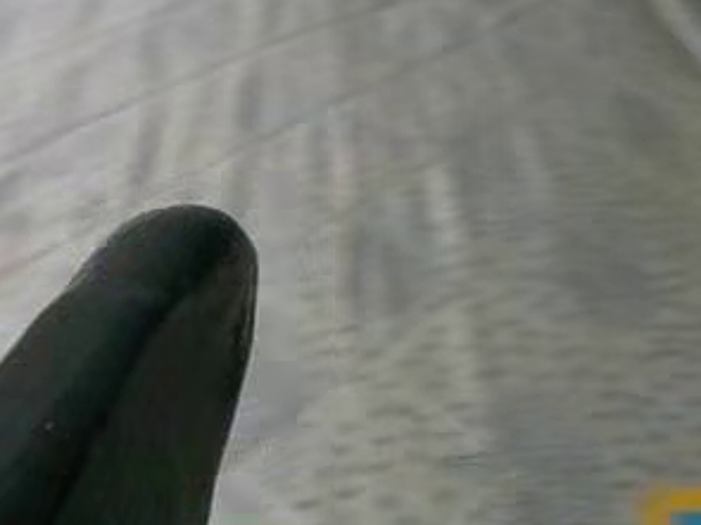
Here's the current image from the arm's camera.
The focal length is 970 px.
1. What distance is the point at (471, 402) from the camera at?
54.1 centimeters, roughly.
2. Please tell me the depth of the point at (15, 462) as seen from the camera.
Roughly 6.6 centimeters from the viewpoint.
3. How far is the point at (70, 476) from me, looking through this camera?
Maybe 6.7 centimeters.
4. Need to know if the point at (288, 362) is further from the camera than the point at (559, 91).
No
5. Depth-wise, which is further back, the point at (692, 17) or the point at (276, 459)?
The point at (692, 17) sits farther back.
